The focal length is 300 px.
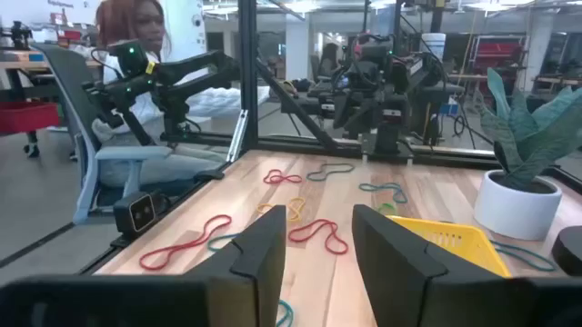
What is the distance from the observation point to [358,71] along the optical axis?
1.836ft

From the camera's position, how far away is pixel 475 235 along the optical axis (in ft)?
1.107

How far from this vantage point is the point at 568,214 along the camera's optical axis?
503 mm

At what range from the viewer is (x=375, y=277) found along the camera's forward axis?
0.085m

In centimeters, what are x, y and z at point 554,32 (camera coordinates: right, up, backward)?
(288.8, 148.2, -324.5)

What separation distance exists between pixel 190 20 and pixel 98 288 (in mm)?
4308

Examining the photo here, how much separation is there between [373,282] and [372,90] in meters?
0.533

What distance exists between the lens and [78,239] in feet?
5.522

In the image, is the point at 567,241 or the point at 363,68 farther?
the point at 363,68

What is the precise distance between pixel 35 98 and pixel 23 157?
2.081 feet

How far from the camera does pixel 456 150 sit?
0.792m

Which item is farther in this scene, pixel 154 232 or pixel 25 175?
pixel 25 175

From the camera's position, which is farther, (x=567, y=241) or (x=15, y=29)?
(x=15, y=29)

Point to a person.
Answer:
(127, 36)

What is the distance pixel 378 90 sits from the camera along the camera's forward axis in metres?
0.570

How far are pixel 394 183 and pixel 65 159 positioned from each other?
11.092 ft

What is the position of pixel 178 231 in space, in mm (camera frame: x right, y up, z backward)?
(-167, -95, -432)

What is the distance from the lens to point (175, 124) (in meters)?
0.872
